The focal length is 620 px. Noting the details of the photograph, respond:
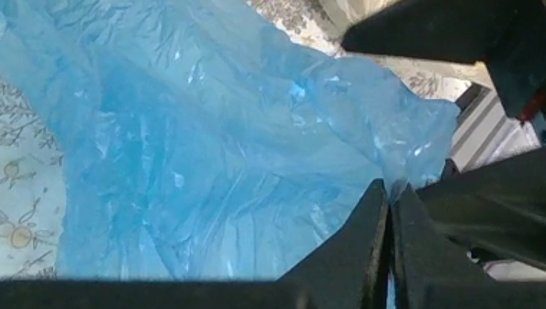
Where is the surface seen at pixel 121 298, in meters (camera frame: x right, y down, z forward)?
(-0.008, 0.008, 0.037)

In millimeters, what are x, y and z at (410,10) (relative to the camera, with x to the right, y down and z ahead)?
(60, -63, 264)

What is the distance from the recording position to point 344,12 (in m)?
0.604

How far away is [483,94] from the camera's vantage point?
80.7 centimetres

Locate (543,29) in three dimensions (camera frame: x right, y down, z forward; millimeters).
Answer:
(120, -55, 254)

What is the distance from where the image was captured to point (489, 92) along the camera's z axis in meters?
0.814

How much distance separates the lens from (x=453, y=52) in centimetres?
28.7

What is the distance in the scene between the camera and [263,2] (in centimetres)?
58.8

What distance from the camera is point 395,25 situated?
268mm

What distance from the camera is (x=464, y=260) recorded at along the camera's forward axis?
90 millimetres

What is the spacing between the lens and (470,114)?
2.541 ft

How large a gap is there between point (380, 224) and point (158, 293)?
0.262 feet

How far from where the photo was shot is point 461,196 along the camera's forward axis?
8.13 inches
